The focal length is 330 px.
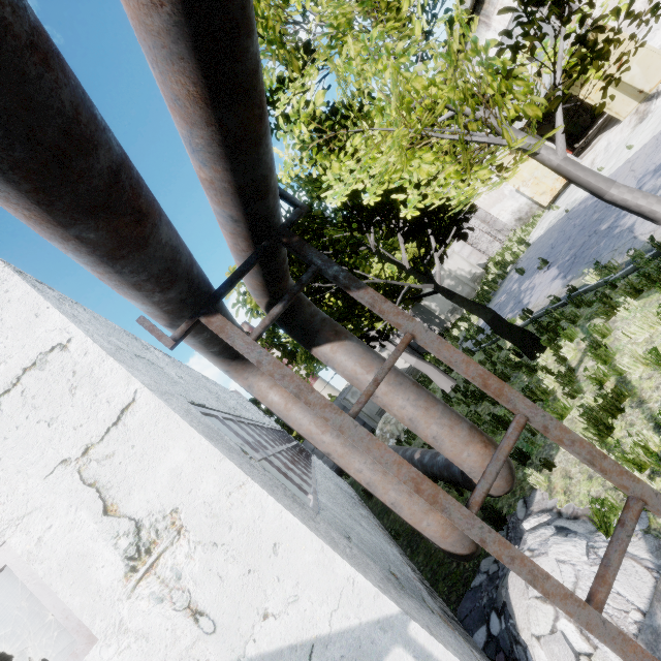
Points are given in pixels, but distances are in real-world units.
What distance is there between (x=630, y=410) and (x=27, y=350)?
7958 mm

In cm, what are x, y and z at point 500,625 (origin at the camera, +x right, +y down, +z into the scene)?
(214, 371, 416)

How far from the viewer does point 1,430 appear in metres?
3.53

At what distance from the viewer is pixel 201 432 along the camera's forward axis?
149 inches

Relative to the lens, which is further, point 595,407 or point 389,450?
point 595,407

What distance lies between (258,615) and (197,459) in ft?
5.18

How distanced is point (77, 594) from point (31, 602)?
1042 cm

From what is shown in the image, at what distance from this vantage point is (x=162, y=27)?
1414 mm

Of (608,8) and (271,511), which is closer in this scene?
(271,511)

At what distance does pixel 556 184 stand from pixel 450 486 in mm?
20658

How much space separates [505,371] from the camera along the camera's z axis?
993 cm

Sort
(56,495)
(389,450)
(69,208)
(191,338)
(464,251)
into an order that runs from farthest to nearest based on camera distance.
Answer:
(464,251), (56,495), (191,338), (389,450), (69,208)

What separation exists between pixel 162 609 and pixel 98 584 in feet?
2.19

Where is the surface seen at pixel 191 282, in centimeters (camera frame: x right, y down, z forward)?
(-104, -36, 246)

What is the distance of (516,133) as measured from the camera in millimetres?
4949

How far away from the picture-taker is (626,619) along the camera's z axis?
3.06m

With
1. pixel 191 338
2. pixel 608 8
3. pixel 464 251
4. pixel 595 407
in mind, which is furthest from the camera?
pixel 464 251

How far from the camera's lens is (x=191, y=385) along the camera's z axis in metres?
6.86

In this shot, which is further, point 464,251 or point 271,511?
point 464,251

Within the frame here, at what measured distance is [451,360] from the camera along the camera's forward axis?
2746 millimetres

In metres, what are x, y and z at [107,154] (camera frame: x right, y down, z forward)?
(-0.97, -0.76, 1.43)

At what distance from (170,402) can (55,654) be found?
2200cm

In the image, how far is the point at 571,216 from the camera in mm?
15195
